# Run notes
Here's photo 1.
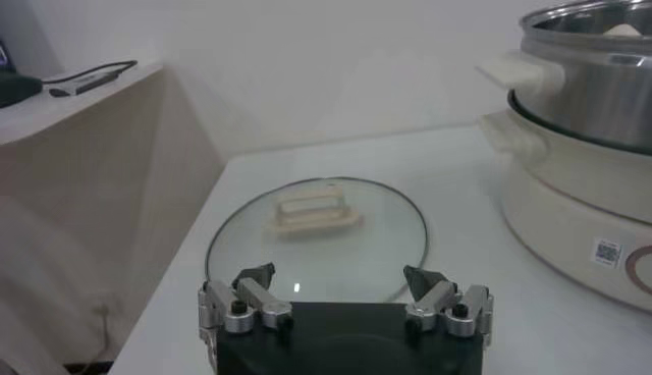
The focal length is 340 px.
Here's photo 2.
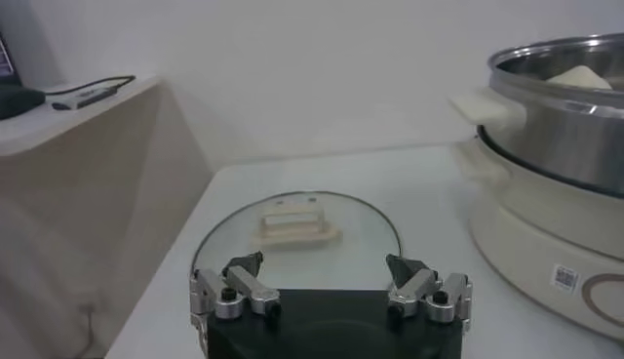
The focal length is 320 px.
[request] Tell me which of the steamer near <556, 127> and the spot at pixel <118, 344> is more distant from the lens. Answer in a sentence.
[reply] The spot at pixel <118, 344> lies farther out.
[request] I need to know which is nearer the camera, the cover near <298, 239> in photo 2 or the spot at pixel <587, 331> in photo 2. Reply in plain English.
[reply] The spot at pixel <587, 331> in photo 2, by the look of it.
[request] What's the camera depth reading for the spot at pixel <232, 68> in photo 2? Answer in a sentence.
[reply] It's roughly 609 mm from the lens.
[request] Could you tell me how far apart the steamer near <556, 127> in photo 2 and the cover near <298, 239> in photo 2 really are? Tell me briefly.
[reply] Roughly 287 mm in a straight line.
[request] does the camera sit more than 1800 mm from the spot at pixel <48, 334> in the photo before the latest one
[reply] no
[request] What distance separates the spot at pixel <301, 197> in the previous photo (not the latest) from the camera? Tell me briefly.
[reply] 404 mm, roughly.
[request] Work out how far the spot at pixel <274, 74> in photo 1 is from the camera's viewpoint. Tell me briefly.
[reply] Maybe 612 mm.
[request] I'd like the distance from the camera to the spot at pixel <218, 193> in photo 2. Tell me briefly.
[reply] Somewhere near 591 mm.
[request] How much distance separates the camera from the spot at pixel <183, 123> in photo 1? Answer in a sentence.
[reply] That's 664 mm.
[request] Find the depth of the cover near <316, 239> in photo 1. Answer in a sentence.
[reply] The depth is 425 mm.
